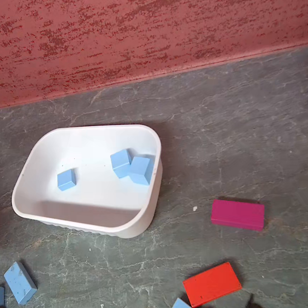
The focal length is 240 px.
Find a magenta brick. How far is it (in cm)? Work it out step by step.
Pixel: (237, 214)
Edge pixels: (236, 228), (240, 199)
Size in pixels = √((240 - 236)² + (228 - 199)²) = 29 px
Real size ≈ 3.6 cm
Depth = focal length × real size / size in pixels = 240 × 3.6 / 29 = 29.8 cm
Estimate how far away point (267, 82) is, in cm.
40.0
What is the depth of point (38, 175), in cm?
44.6
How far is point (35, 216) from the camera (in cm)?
35.9
